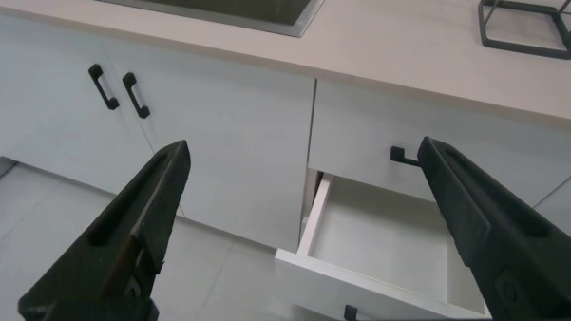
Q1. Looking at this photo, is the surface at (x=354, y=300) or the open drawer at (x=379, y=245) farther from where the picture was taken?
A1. open drawer at (x=379, y=245)

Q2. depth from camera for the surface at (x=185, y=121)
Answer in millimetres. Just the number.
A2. 576

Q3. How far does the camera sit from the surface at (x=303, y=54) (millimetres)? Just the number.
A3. 400

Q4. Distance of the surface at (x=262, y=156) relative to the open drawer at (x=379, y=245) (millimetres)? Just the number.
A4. 329

